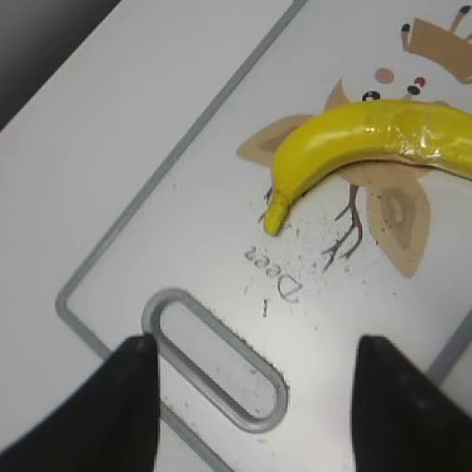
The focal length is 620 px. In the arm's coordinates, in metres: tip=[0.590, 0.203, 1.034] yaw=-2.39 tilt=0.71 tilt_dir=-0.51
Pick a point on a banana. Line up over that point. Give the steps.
Banana: pixel (429, 134)
Where the gripper would land: (360, 406)
Offset right in the image ≈ 0.049 m
Offset up in the image ≈ 0.147 m
Image right, in the arm's axes = (cos(yaw), sin(yaw)) = (cos(-2.39), sin(-2.39)) = (-0.731, -0.683)
Image up, in the arm's axes = (-sin(yaw), cos(yaw)) = (0.683, -0.731)
Move = offset right × image right + offset up × image up = 0.049 × (-0.731, -0.683) + 0.147 × (0.683, -0.731) = (0.065, -0.141) m
Goal = tip + move = (0.590, 0.203) + (0.065, -0.141) = (0.655, 0.062) m
Length of the move = √(0.065² + (-0.141)²) = 0.155 m
Lined up before moving (within 0.02 m)? 0.155 ≥ 0.02, so no
